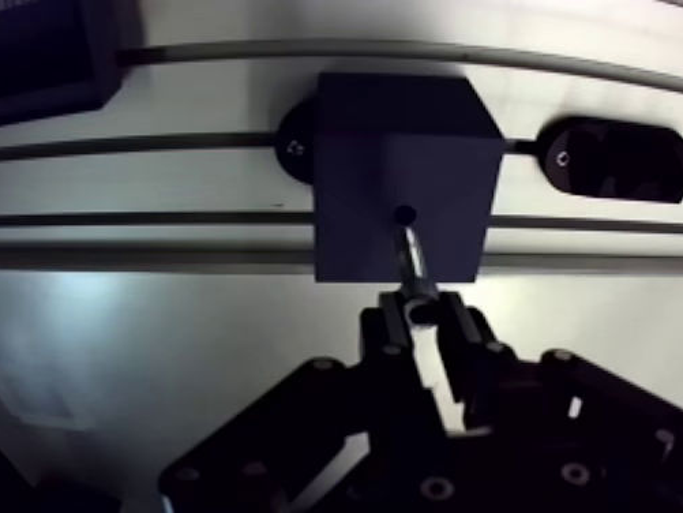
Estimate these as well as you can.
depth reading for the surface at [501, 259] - 12.5 inches
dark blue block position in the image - [402, 171]
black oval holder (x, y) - [611, 158]
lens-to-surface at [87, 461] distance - 18.6 inches
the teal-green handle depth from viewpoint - not in view
